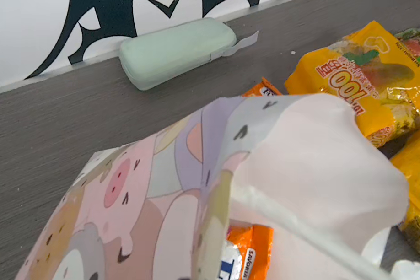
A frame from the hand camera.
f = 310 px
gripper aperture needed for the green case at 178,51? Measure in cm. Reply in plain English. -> Somewhere near 7.2 centimeters.
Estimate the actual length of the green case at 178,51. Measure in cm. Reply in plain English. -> I make the green case at 178,51 about 17.3 centimeters.
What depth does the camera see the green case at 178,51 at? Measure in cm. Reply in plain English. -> Roughly 45.0 centimeters from the viewpoint.
